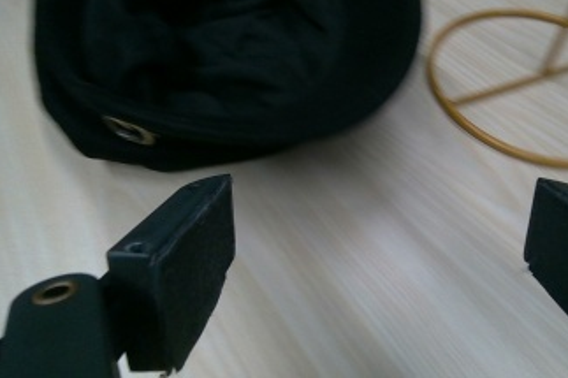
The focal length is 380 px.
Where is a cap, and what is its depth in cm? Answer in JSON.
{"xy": [217, 53], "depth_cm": 24.5}
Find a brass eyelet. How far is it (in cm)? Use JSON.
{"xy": [129, 130], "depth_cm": 19.7}
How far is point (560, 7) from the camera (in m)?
0.324
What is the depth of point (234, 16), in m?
0.264
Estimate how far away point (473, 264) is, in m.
0.191
